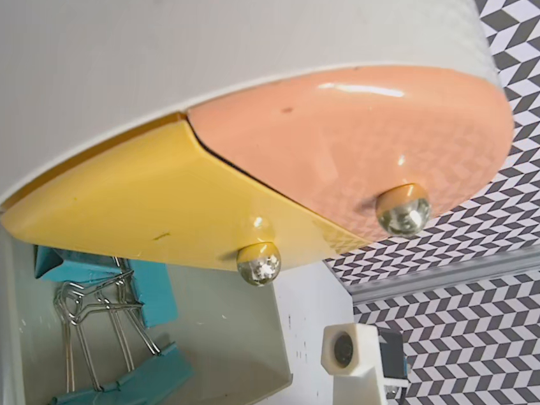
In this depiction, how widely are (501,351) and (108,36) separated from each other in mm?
879

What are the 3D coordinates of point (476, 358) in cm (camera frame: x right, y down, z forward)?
(37.6, 27.3, 81.4)

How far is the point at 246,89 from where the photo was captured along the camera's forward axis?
0.105 meters

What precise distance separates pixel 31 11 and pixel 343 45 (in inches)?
3.48

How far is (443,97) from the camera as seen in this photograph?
13.0 cm

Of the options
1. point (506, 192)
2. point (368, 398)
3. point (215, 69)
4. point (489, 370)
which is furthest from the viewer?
point (489, 370)

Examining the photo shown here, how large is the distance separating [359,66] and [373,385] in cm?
21.8

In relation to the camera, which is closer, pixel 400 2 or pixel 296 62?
pixel 296 62

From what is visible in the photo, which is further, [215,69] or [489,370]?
[489,370]

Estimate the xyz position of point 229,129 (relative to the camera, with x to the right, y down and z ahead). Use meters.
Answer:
(-0.010, -0.016, 0.105)

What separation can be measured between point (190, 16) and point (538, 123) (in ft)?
2.002

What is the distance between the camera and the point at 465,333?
84.0 cm

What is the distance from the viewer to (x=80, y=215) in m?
0.116

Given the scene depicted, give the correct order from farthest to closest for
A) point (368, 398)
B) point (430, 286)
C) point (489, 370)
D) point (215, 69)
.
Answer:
point (430, 286) → point (489, 370) → point (368, 398) → point (215, 69)

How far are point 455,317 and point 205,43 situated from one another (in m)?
0.877

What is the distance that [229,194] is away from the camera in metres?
0.131

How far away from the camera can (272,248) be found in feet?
0.688

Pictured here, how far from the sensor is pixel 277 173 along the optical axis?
0.126 metres

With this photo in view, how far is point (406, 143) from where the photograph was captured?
0.469ft

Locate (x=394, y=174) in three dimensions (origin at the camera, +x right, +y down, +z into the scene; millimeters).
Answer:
(44, -8, 162)

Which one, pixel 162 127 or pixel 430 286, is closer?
pixel 162 127

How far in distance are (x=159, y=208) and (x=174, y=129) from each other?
31 millimetres

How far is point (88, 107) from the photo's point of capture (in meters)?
0.106
